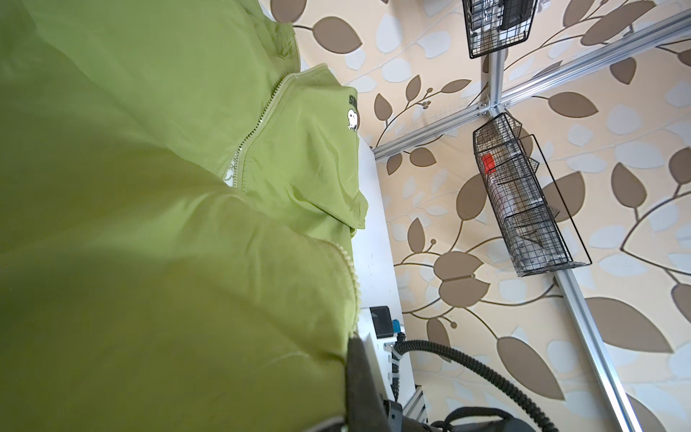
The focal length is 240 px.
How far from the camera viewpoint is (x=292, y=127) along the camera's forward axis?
31.0 centimetres

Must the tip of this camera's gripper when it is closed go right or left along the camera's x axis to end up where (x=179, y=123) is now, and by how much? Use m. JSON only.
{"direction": "left", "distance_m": 0.152}

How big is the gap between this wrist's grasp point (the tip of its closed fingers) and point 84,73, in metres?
0.232

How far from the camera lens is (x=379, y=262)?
0.643m

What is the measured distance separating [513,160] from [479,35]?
1.198ft

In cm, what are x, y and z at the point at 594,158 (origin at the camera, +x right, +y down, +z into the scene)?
(65.0, -14.1, 62.7)

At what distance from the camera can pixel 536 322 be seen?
0.603m

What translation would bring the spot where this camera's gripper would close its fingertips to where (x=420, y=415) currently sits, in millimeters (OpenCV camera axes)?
(193, 426, 520)

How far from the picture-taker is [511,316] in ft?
2.068

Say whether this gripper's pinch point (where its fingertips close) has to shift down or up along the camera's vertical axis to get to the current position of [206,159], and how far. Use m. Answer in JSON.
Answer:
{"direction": "up", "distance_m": 0.106}

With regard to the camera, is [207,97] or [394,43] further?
[394,43]

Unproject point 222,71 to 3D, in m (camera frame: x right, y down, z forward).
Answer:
(-0.121, -0.133, 0.236)

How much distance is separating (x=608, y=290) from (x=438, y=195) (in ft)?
1.464

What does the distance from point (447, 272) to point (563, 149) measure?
0.448m

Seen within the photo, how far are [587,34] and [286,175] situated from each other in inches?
33.37

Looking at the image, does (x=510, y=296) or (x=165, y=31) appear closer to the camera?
(x=165, y=31)

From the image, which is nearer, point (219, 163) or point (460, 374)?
point (219, 163)

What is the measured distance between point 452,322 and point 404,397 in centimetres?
24.3

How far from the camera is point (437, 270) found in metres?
0.748

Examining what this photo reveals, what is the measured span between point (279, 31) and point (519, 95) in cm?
74.1

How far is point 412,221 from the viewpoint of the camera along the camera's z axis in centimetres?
82.4

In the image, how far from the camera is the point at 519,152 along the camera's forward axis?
66.9 centimetres

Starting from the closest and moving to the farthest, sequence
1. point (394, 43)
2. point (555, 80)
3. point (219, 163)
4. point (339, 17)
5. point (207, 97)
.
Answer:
point (207, 97), point (219, 163), point (339, 17), point (394, 43), point (555, 80)

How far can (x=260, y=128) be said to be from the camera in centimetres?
28.8

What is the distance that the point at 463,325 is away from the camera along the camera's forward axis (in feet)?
2.222

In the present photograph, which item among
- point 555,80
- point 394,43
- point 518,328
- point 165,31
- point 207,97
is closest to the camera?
point 165,31

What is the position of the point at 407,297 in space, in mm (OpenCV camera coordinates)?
(200, 241, 768)
